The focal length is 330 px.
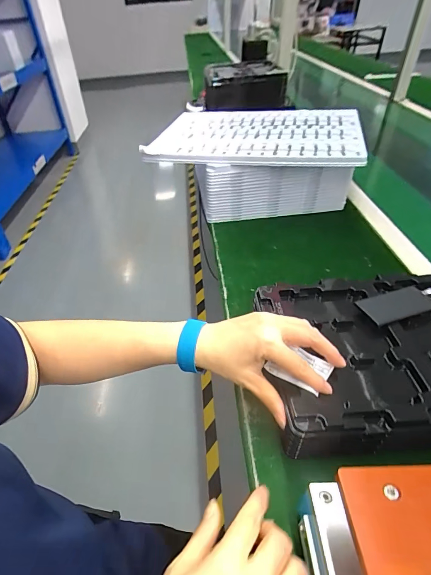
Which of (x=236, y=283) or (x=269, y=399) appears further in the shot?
(x=236, y=283)

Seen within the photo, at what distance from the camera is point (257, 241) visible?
0.654 metres

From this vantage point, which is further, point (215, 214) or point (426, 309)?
point (215, 214)

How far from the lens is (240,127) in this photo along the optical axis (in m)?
0.828

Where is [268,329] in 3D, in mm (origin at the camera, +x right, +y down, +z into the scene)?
(48, 46, 318)

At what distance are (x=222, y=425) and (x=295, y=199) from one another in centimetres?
83.5

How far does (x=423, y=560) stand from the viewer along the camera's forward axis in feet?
0.511

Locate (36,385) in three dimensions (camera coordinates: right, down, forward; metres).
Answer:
(-0.179, 0.101, 0.303)

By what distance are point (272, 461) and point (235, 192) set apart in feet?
1.741

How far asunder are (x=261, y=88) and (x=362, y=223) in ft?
1.918

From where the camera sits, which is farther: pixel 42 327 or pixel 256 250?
pixel 256 250

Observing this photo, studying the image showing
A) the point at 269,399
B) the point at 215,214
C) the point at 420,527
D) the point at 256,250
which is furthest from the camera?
the point at 215,214

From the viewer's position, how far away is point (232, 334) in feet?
1.087

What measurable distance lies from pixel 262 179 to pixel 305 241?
14.4 cm

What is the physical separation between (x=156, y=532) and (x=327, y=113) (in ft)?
2.962

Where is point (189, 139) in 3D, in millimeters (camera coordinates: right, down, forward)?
(-64, -300, 797)

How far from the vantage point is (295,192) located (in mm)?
705

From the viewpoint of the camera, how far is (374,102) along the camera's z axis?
2.297 m

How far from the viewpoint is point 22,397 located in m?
0.285

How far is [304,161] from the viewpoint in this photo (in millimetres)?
646

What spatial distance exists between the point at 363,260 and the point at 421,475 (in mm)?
440

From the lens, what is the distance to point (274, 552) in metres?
0.200

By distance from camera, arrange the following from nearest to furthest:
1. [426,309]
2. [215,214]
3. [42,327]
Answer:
1. [42,327]
2. [426,309]
3. [215,214]
